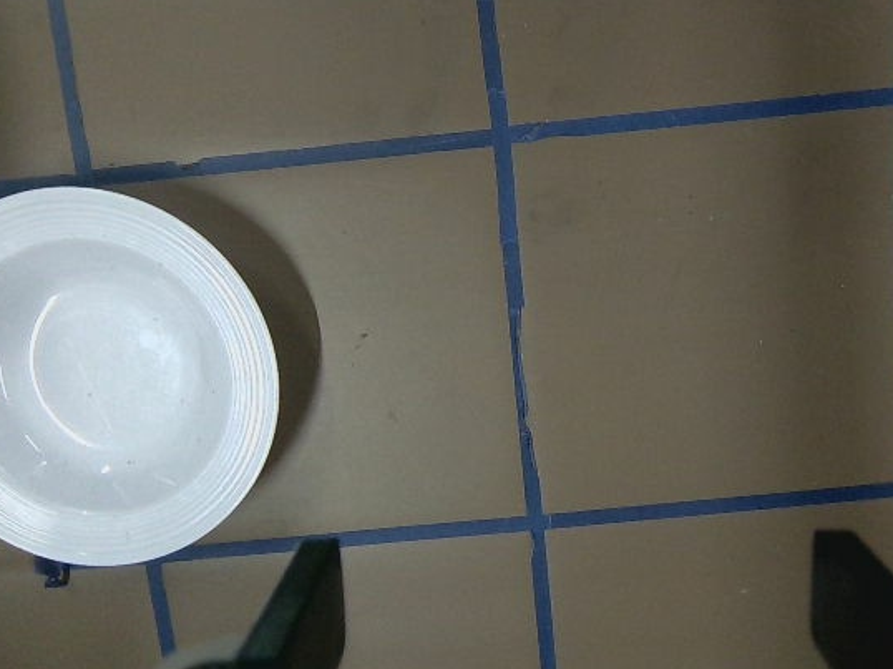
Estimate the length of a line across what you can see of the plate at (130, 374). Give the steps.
Physical span ≈ 21.7 cm
Opposite edges: (129, 198), (129, 561)
Span in pixels = 561 - 198 = 363 px
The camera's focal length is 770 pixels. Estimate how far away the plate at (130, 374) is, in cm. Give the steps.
Depth = focal length × physical span / span in pixels = 770 × 21.7 / 363 = 46.0 cm
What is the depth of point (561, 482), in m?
0.480
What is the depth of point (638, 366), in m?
0.468
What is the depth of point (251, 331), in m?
0.436
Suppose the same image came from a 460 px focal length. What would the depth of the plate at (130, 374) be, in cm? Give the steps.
Depth = focal length × physical span / span in pixels = 460 × 21.7 / 363 = 27.5 cm
